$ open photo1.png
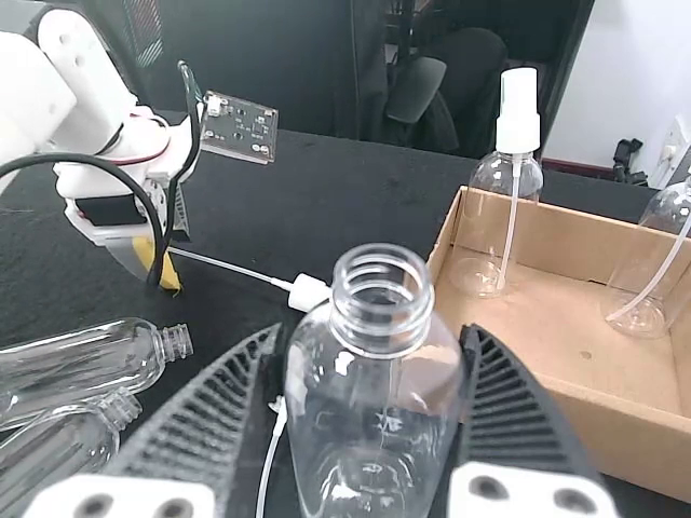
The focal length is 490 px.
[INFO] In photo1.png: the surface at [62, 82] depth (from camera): 218 mm.
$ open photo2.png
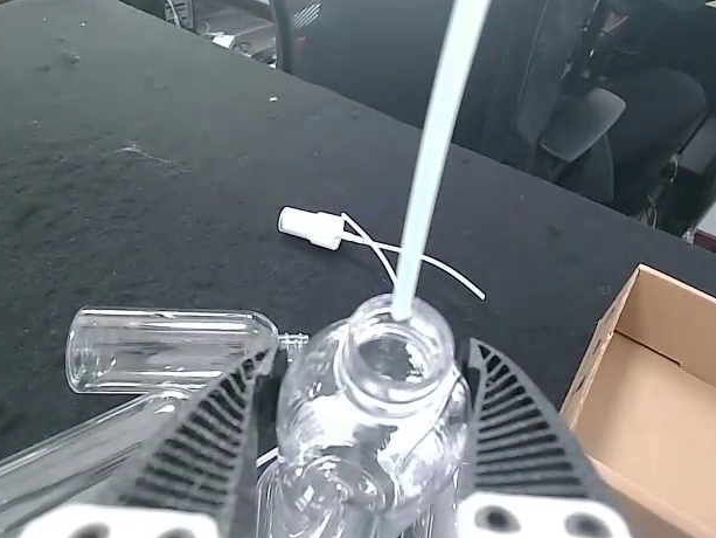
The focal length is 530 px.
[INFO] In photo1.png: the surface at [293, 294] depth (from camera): 317 mm.
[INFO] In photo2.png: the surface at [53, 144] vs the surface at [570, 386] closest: The surface at [570, 386].
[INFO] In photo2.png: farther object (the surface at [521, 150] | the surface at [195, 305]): The surface at [521, 150].
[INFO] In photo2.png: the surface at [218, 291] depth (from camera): 327 mm.
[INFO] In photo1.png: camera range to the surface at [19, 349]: 289 mm.
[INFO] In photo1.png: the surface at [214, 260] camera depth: 360 mm.
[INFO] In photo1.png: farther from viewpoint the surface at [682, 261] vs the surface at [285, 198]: The surface at [285, 198].
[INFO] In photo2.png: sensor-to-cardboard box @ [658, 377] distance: 327 mm.
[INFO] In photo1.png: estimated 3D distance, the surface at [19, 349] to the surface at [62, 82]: 163 mm.
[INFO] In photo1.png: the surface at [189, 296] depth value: 336 mm.
